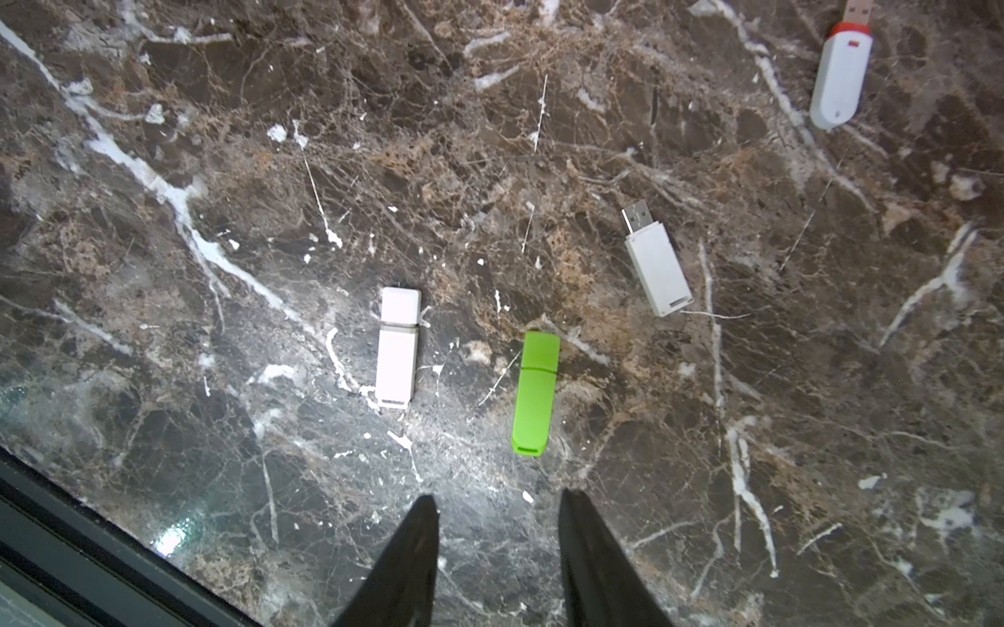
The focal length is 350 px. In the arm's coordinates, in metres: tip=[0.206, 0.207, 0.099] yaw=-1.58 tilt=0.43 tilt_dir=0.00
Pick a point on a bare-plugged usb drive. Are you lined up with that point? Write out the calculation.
Bare-plugged usb drive: at (653, 255)
Going straight down, the gripper lands at: (502, 407)
Error right in the image ≈ 0.073 m
Error up in the image ≈ 0.074 m
Image right, in the arm's axes = (cos(yaw), sin(yaw)) = (cos(-1.58), sin(-1.58)) = (-0.009, -1.000)
Image up, in the arm's axes = (-sin(yaw), cos(yaw)) = (1.000, -0.009)
Move = error right × image right + error up × image up = 0.073 × (-0.009, -1.000) + 0.074 × (1.000, -0.009) = (0.073, -0.074) m
New position = tip + move = (0.206, 0.207) + (0.073, -0.074) = (0.279, 0.133) m
Distance to move = √(0.073² + (-0.074)²) = 0.104 m
Lined up (within 0.02 m)? 0.104 ≥ 0.02, so no
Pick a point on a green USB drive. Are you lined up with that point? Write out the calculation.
Green USB drive: at (538, 367)
Going straight down, the gripper lands at: (502, 407)
Error right in the image ≈ 0.018 m
Error up in the image ≈ 0.022 m
Image right, in the arm's axes = (cos(yaw), sin(yaw)) = (cos(-1.58), sin(-1.58)) = (-0.009, -1.000)
Image up, in the arm's axes = (-sin(yaw), cos(yaw)) = (1.000, -0.009)
Move = error right × image right + error up × image up = 0.018 × (-0.009, -1.000) + 0.022 × (1.000, -0.009) = (0.022, -0.018) m
New position = tip + move = (0.206, 0.207) + (0.022, -0.018) = (0.228, 0.189) m
Distance to move = √(0.022² + (-0.018)²) = 0.028 m
Lined up (within 0.02 m)? 0.028 ≥ 0.02, so no
